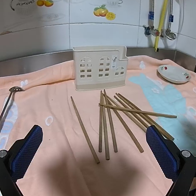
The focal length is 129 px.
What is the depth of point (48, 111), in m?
0.36
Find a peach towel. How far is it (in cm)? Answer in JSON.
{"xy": [55, 101], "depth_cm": 39.8}
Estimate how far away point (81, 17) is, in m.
0.45
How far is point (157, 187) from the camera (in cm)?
17.2
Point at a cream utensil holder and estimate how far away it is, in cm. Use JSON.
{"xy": [100, 68], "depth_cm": 42.9}
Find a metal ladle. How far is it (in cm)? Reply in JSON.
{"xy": [1, 116], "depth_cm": 30.8}
